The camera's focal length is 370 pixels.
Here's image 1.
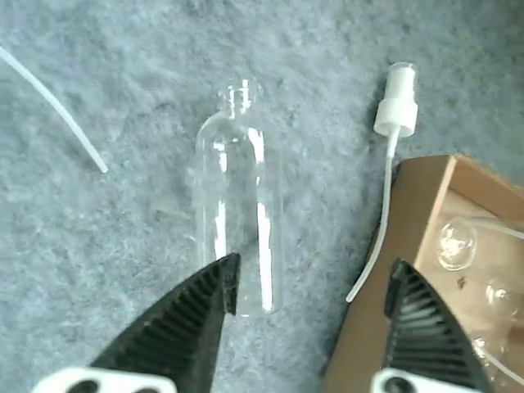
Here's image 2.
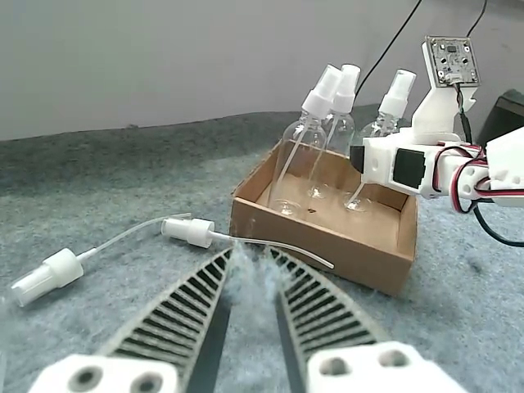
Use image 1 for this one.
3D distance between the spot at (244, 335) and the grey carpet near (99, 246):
8.9 cm
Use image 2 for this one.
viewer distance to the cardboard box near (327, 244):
29.7 cm
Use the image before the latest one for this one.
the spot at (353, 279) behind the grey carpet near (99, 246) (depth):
5.3 cm
